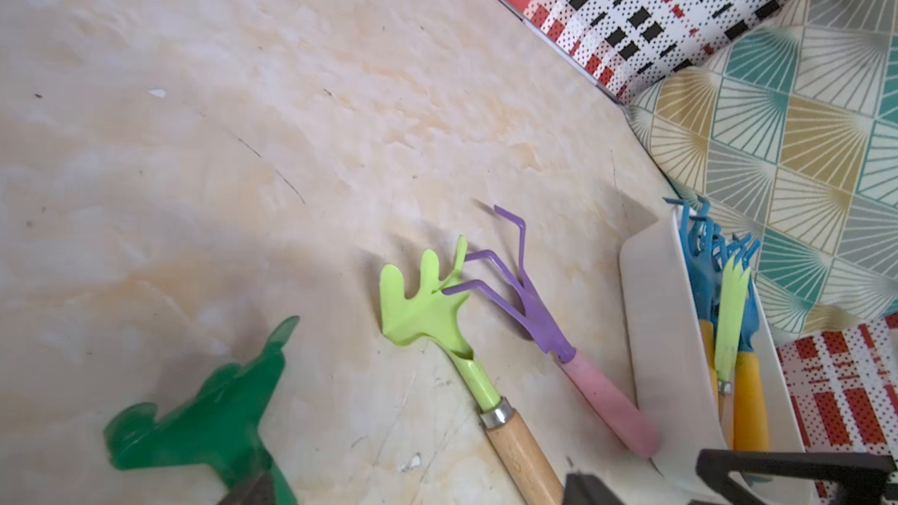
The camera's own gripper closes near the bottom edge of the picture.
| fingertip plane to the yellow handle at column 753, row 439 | 182 millimetres. |
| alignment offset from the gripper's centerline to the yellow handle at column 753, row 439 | 286 millimetres to the right; 188 millimetres down. |
